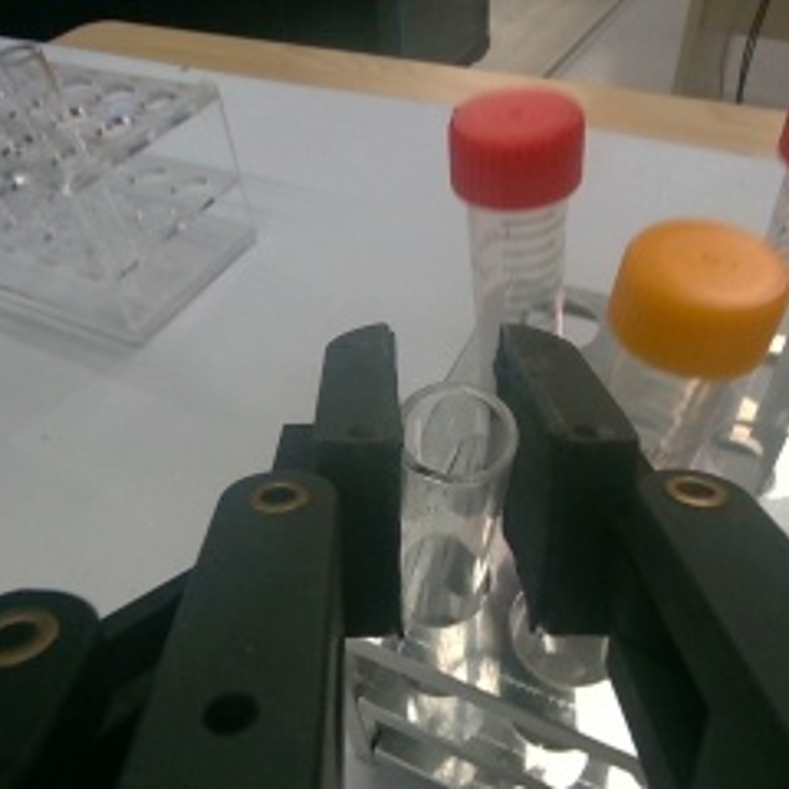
Operator: Turn this photo 90° to the right: does the test tube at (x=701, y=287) end up above or below the red cap at (x=517, y=126)?
Robot: Below
Operator: Which direction should the red cap at (x=517, y=126) be nudged, left or right, to bring it sideways toward the test tube in the picture?
Robot: Right
Operator: Taking the top-left corner as the origin, which would have the maximum y pixel coordinate, the red cap at (x=517, y=126) or the test tube?
Robot: The test tube
